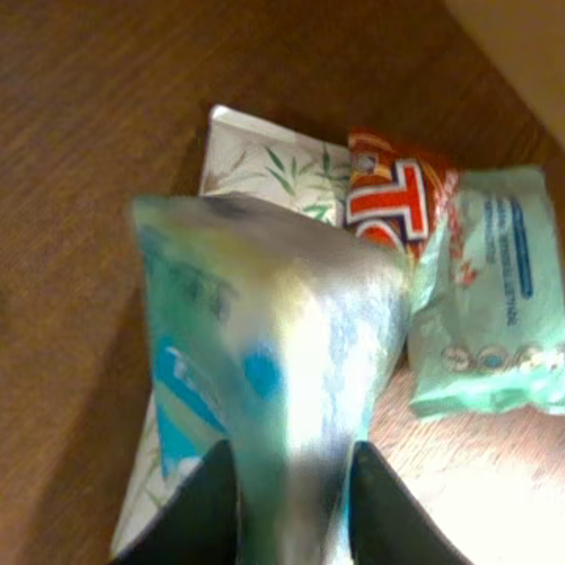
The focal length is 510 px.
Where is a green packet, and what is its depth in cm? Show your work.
Position in the image: (488, 342)
Edge pixels: (485, 171), (491, 411)
Apparent size = sqrt((491 - 485)^2 + (411 - 171)^2) = 240 px
Real size: about 10.8 cm
Distance from the camera = focal length * real size / apparent size = 510 * 10.8 / 240 = 22.9 cm
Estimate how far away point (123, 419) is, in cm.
21.0
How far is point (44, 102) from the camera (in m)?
0.21
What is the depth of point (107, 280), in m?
0.21
